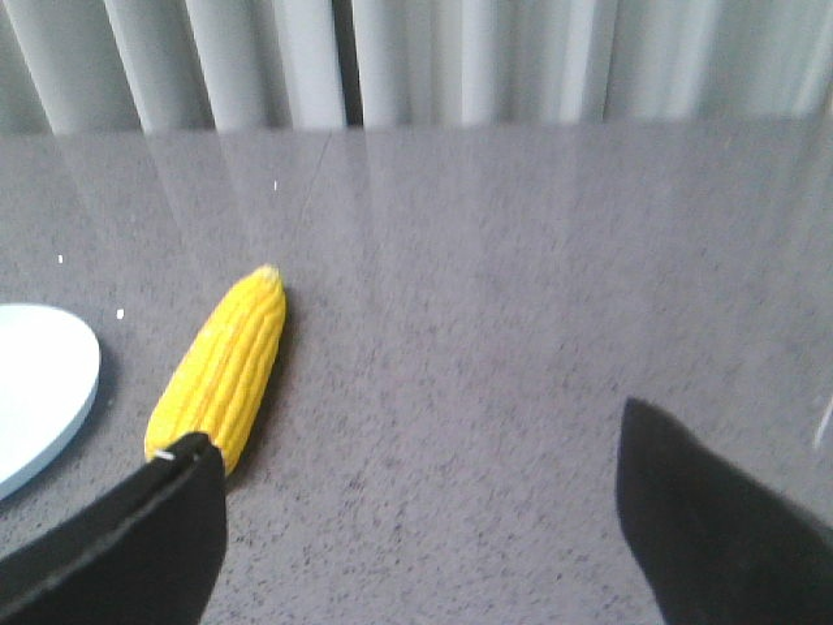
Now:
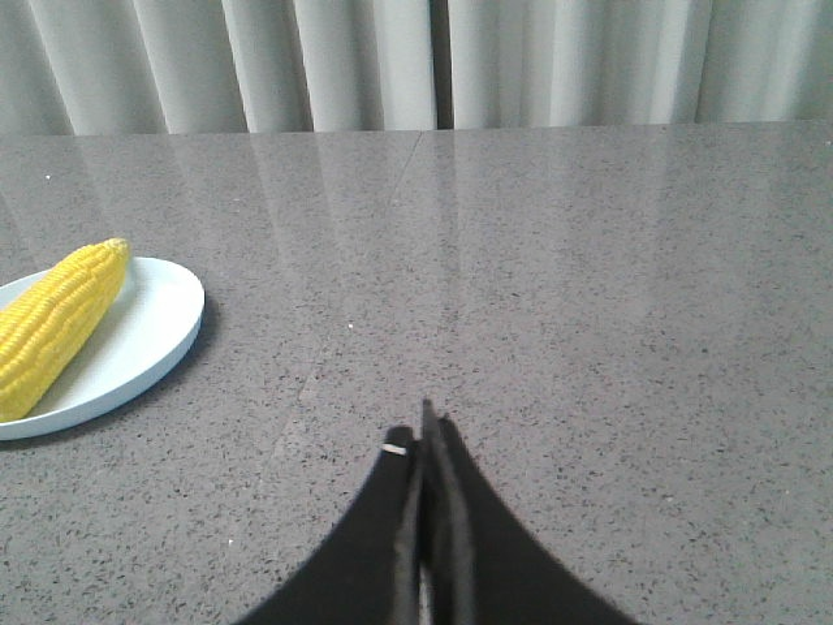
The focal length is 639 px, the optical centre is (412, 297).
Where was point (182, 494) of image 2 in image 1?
hidden
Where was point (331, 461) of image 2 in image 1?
[248, 543]
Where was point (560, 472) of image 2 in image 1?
[480, 537]
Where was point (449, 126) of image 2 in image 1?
[359, 122]
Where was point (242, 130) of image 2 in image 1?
[135, 128]
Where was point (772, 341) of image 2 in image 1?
[676, 374]
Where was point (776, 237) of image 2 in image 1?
[679, 254]
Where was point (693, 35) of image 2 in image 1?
[598, 33]
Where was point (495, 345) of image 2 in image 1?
[413, 391]
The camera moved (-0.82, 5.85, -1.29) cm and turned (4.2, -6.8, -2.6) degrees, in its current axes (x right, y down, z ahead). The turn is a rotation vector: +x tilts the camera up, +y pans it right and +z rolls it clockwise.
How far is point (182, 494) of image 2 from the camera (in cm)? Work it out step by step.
In image 1: hidden, so can't triangulate
Depth by eye ≈ 32.3 cm
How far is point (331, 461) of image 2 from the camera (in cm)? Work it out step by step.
In image 1: (248, 543)
Lens distortion: small
Corrected for the turn = (248, 543) rotated by (-4.2, 6.8, 2.6) degrees = (311, 586)
Shift in y = 586 - 461 = 125 px
Pixels from centre = 586 - 297 = 289 px
Depth = (focal length * move down - pixels from centre * move ahead) / shift = (639 * 5.85 - 289 * (-1.29)) / 125 = (3738.15 - (-372.81)) / 125 = 4110.96 / 125 = 32.9 cm
